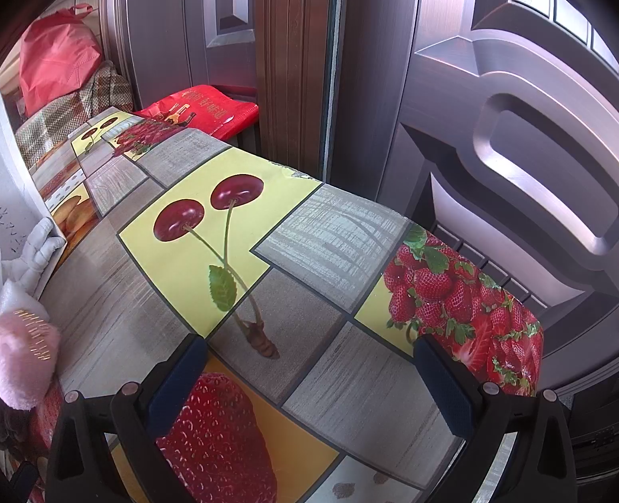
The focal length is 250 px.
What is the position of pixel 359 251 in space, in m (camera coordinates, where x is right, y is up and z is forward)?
(0.028, 0.000, 0.138)

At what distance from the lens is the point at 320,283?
0.414 feet

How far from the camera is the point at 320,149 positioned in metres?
0.310

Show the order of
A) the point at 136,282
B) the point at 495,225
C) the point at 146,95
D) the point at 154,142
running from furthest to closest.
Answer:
the point at 146,95
the point at 495,225
the point at 154,142
the point at 136,282

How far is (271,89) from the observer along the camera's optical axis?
276 mm

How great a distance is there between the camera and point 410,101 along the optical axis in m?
0.291

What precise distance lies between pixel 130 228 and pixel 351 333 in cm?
17.0

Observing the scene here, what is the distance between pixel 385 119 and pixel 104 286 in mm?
410

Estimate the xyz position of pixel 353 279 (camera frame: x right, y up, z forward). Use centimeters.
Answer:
(2.3, -1.4, 12.8)

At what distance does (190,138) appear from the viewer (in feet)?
0.709

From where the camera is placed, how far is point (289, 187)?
0.167 meters

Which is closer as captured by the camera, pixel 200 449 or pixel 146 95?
pixel 200 449

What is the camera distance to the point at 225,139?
0.477 meters

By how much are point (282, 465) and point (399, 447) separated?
0.169ft

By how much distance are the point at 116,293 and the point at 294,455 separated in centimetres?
13.6

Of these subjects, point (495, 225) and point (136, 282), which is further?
point (495, 225)

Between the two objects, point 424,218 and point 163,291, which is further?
point 424,218

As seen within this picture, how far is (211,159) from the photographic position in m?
0.196

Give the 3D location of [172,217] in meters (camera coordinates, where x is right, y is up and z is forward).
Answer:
(-0.097, 0.025, 0.156)

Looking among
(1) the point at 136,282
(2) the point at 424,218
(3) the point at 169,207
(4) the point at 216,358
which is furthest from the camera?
(2) the point at 424,218

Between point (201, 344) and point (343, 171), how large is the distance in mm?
426

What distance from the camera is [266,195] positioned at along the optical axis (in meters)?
0.163

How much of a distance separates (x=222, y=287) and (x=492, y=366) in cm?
15.7
